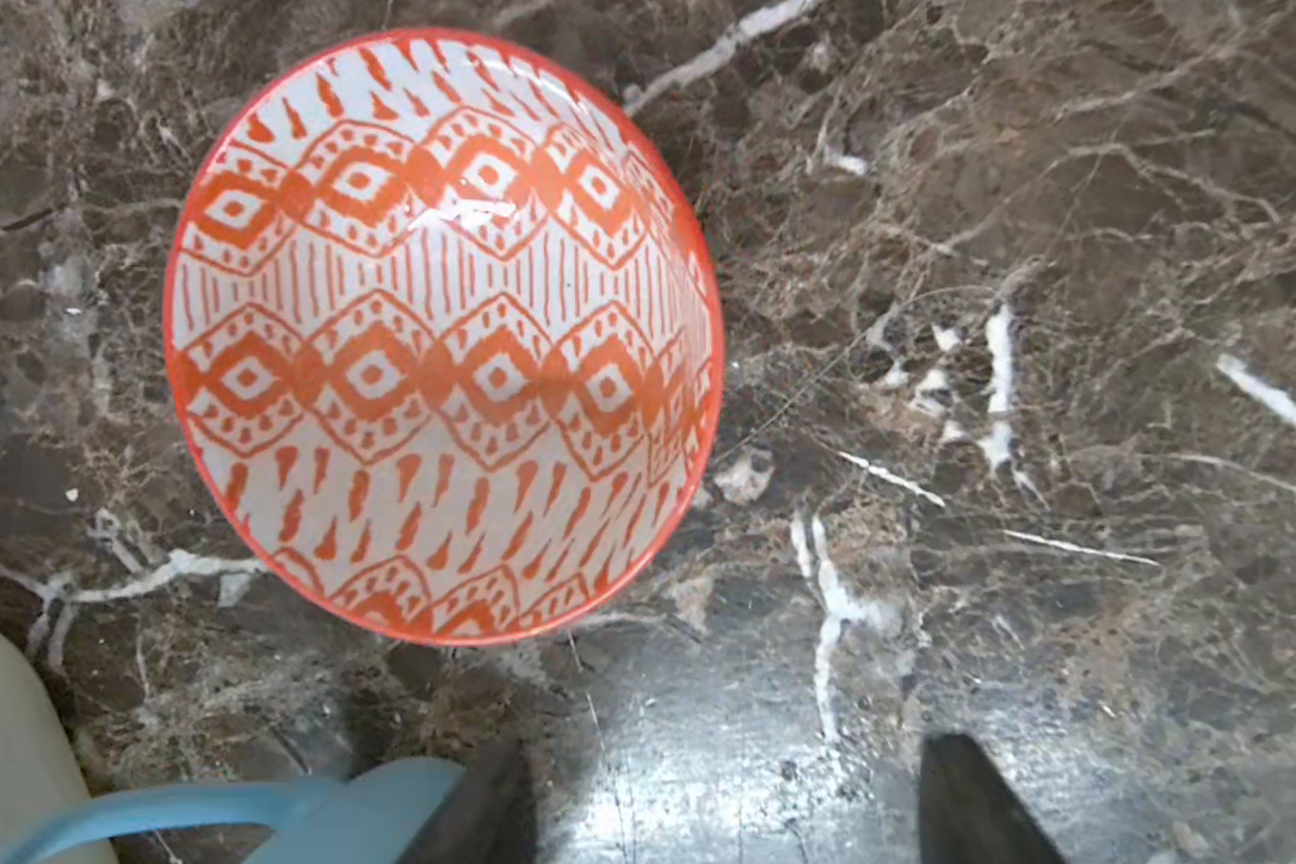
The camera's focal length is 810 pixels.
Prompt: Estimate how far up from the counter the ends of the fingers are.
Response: 12.3 centimeters

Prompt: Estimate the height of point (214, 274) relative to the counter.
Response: 4.8 centimeters

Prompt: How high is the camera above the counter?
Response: 21.0 centimeters

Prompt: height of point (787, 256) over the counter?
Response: 0.0 centimeters

